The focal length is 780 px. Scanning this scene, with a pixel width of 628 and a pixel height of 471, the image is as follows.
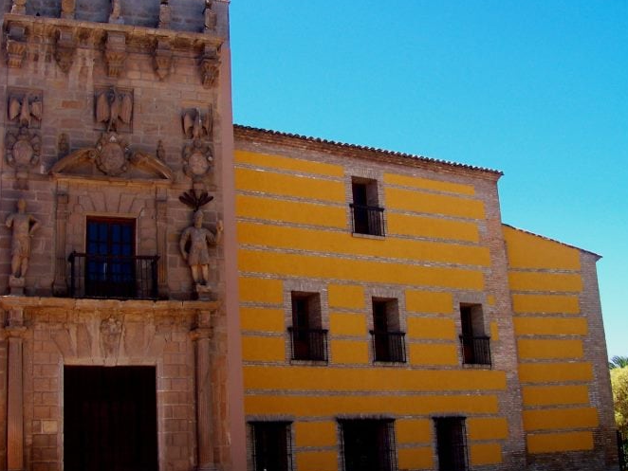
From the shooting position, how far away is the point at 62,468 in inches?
545

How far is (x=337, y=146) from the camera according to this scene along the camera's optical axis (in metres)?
20.5

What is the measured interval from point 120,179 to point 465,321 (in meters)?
11.1

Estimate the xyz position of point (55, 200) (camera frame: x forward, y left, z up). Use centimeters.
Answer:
(1519, 505, 68)

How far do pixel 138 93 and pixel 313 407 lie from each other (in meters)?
8.19

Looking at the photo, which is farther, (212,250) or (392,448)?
(392,448)

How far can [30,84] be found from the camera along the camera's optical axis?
15655 millimetres

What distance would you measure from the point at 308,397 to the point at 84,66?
29.3 feet

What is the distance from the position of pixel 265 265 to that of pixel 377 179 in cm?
436

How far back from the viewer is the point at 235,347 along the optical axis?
1562 centimetres

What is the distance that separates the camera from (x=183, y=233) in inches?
619

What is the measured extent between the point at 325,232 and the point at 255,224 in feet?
6.52

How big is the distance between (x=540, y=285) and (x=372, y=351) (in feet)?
21.2

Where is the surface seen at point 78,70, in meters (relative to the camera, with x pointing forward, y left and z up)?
(16.05, 4.84, 3.39)

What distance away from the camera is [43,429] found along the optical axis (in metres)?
13.9

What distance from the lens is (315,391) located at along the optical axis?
1857 centimetres

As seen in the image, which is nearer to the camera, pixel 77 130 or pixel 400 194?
pixel 77 130

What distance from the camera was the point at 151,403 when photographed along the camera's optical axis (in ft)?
48.9

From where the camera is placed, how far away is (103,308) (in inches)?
578

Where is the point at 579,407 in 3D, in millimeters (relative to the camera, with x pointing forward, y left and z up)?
(22831, -7695, -4991)
